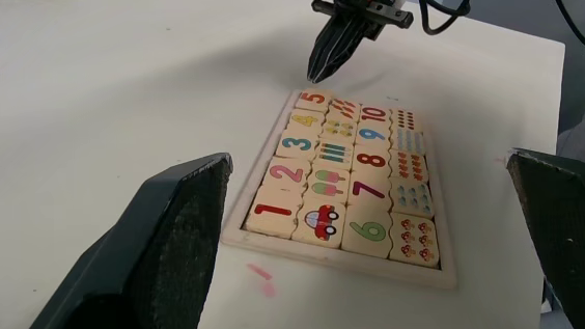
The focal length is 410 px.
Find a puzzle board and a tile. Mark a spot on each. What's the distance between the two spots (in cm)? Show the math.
Puzzle board: at (339, 192), depth: about 26.3 cm
Tile: at (322, 218), depth: about 24.0 cm
Offset in the image plane: about 1.6 cm
Depth offset = 26.3 - 24.0 = 2.3 cm
Straight-line distance = sqrt(offset in the image plane^2 + depth offset^2) = sqrt(1.6^2 + 2.3^2) = 2.8 cm
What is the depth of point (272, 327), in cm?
17.9
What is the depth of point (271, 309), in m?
0.187
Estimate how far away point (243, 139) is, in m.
0.300
